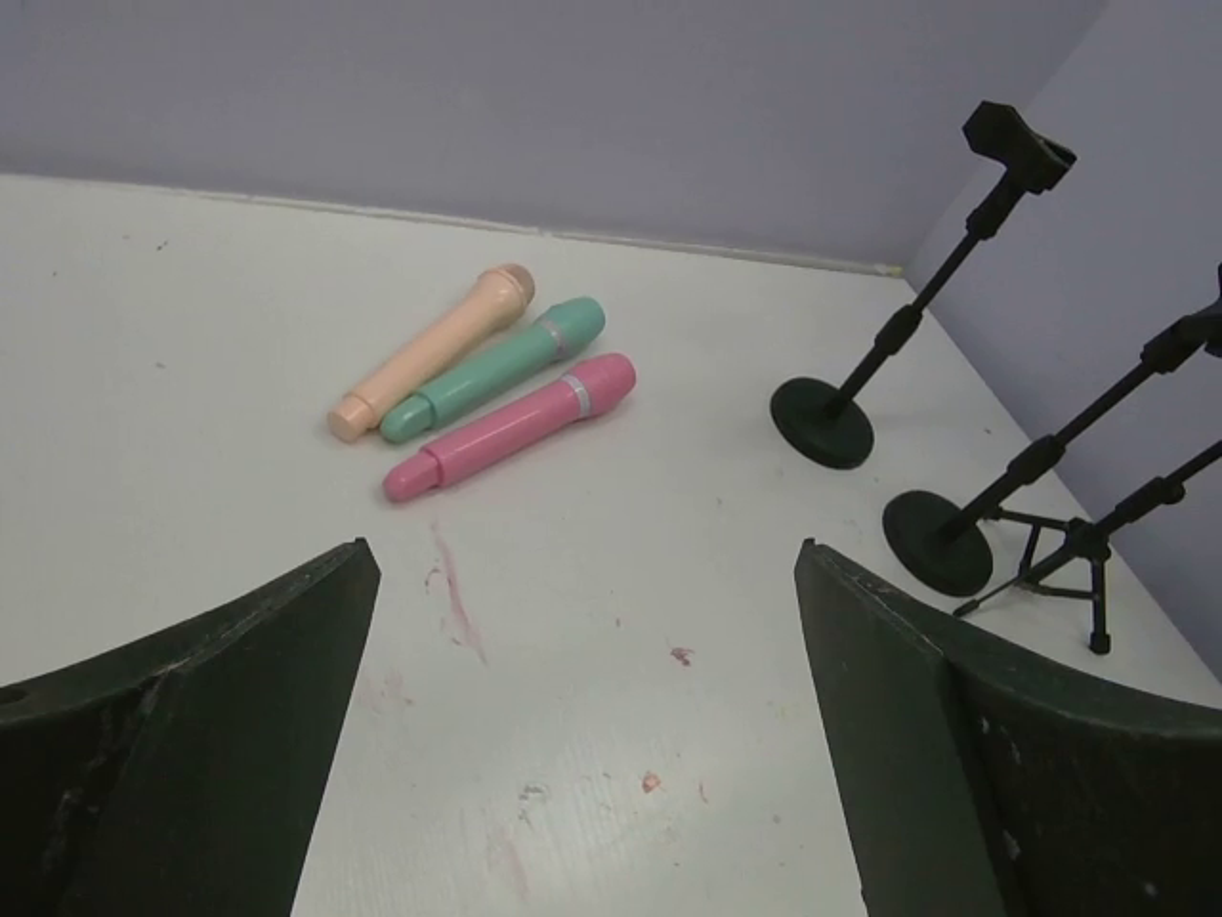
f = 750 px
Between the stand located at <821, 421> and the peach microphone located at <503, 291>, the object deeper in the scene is the stand.
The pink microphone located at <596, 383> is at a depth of 60.2 cm.
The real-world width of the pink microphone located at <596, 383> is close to 3.4 cm.
